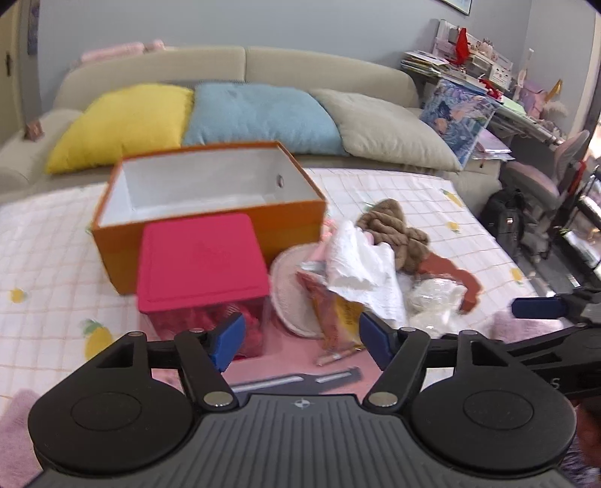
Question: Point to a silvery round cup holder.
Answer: no silvery round cup holder in this image

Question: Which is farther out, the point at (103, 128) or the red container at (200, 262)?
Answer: point at (103, 128)

